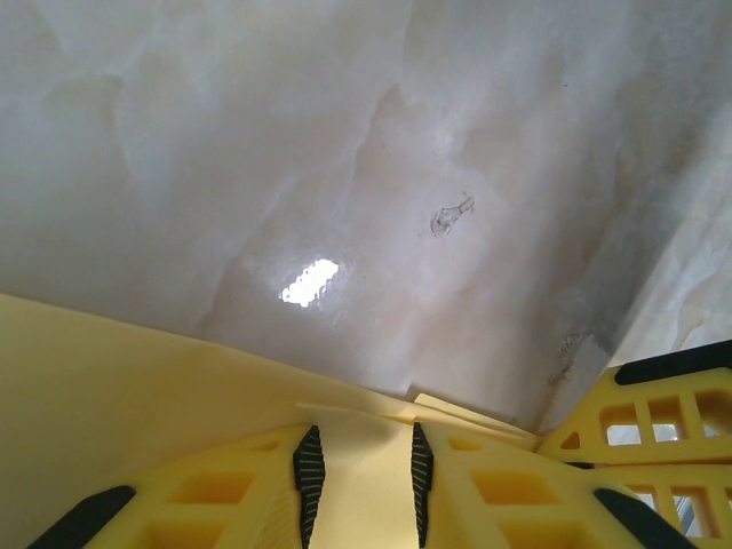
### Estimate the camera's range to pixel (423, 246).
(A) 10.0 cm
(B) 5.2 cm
A

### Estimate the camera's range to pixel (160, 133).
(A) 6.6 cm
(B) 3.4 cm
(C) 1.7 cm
A

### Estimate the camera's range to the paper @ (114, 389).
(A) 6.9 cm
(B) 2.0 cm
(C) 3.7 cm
A

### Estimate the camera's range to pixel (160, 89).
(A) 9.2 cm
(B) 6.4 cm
B

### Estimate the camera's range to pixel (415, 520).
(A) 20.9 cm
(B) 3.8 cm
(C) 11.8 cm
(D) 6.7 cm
C

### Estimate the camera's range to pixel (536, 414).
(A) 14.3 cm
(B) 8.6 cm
A

